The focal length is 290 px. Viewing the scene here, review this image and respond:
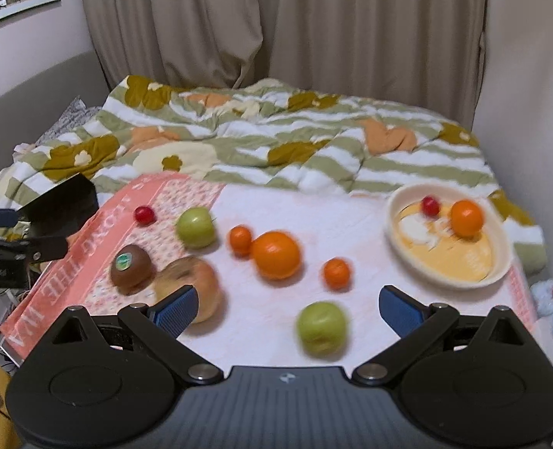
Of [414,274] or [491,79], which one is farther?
[491,79]

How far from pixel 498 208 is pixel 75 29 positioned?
2106 mm

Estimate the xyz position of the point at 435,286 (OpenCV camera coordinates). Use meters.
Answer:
(0.196, 0.078, 0.315)

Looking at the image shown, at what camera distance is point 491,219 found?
35.5 cm

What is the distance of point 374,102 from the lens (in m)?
1.218

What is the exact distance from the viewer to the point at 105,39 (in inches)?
48.26

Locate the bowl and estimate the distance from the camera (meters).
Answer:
(503, 249), 0.318 meters

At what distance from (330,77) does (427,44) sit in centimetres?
55.7

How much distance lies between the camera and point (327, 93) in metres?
1.436

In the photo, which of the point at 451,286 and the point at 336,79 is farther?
the point at 336,79

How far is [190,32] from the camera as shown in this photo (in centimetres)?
117.3

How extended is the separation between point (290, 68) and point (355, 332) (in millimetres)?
1408

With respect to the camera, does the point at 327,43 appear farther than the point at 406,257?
Yes

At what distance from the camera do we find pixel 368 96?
4.445ft

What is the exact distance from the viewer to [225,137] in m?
1.002

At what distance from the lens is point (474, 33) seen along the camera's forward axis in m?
0.884

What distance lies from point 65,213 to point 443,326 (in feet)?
3.332

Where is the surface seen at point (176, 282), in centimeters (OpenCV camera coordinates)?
(-9.9, 5.7, 26.9)
